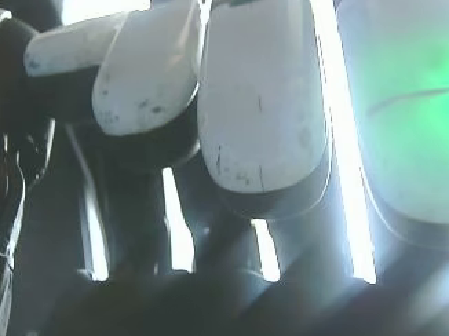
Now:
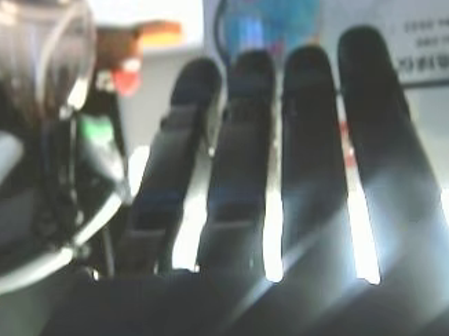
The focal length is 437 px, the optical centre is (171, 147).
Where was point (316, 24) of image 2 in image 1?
out of view
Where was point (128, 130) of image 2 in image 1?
out of view
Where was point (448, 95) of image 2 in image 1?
out of view
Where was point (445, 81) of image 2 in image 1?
out of view
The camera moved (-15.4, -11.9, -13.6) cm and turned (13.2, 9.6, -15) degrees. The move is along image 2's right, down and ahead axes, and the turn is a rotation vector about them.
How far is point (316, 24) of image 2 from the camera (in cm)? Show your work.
Match in image 1: out of view, so can't triangulate
Depth by eye ≈ 24.8 cm
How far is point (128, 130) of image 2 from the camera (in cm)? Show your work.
Match in image 1: out of view, so can't triangulate
Depth by eye ≈ 79.3 cm
